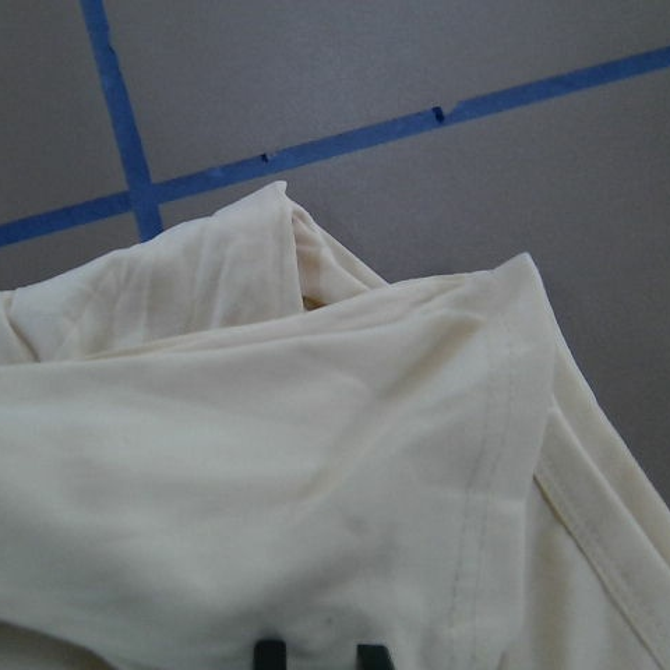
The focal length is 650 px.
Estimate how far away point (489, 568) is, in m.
0.19
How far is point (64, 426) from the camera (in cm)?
19.6
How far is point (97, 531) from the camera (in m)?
0.18
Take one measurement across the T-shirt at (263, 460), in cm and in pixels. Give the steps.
Real span: about 15.4 cm
Edges: (263, 189), (263, 637)
Apparent span = 637 - 189 = 448 px
